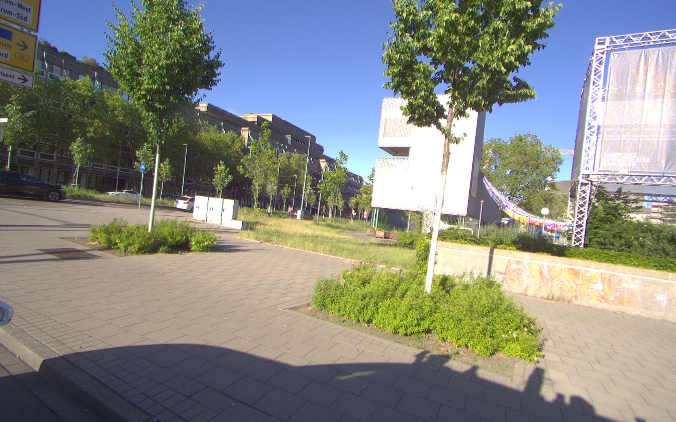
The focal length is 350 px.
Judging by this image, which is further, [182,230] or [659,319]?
[182,230]

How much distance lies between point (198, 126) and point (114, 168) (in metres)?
68.3

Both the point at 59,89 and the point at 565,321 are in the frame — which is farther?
the point at 59,89

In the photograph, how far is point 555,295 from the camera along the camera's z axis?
7648 mm

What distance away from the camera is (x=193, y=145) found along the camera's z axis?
71251 mm

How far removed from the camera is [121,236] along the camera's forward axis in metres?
7.71

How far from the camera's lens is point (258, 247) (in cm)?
1087

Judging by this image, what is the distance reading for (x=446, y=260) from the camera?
8684 millimetres

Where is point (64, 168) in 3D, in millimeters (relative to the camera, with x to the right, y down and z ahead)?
(-45311, -8202, 57348)

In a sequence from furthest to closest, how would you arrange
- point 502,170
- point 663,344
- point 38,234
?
1. point 502,170
2. point 38,234
3. point 663,344

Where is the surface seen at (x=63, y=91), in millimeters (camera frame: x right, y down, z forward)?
(-40232, -18028, 50593)

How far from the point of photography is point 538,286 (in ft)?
25.7

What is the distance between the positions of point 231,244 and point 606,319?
371 inches

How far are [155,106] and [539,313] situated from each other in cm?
945

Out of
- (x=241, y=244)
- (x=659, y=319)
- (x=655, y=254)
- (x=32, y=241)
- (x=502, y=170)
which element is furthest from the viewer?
(x=502, y=170)

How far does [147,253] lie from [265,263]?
101 inches

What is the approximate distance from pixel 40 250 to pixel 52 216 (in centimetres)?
863

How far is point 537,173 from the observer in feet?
204

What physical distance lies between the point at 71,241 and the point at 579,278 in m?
11.8

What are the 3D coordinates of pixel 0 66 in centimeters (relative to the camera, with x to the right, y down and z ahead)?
(-880, -384, 902)

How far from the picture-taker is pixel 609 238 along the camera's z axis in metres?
13.5

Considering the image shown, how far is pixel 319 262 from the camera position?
9097 millimetres

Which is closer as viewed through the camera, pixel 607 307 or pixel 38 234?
pixel 607 307
